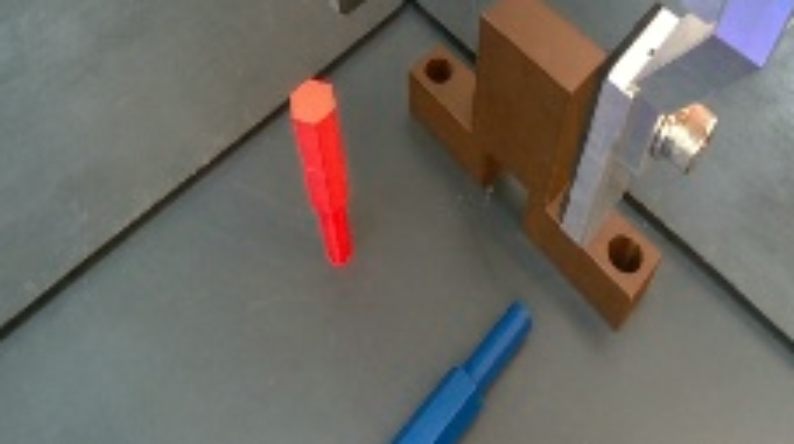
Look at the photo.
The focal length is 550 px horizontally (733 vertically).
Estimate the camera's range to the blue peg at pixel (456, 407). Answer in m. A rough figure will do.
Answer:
0.27 metres
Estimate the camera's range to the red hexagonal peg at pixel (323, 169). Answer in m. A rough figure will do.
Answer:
0.27 metres
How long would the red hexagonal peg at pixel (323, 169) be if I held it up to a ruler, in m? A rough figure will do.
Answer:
0.10 metres
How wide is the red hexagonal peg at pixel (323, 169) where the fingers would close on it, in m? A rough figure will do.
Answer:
0.02 metres
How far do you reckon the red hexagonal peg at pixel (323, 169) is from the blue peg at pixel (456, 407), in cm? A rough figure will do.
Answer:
11 centimetres
